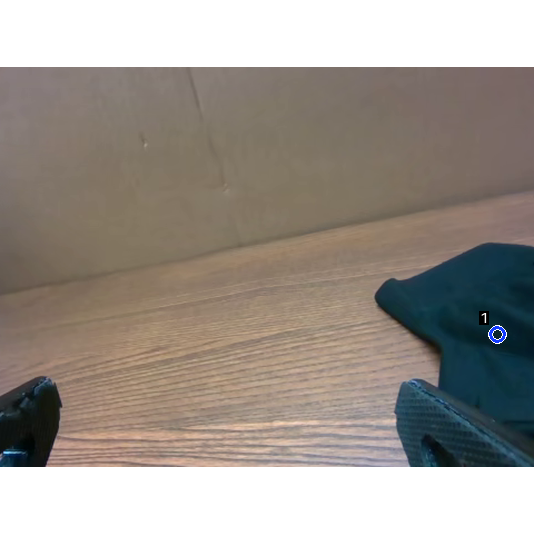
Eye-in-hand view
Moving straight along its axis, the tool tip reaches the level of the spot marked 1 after 0.177 m.
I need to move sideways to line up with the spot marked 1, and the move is 0.224 m right.
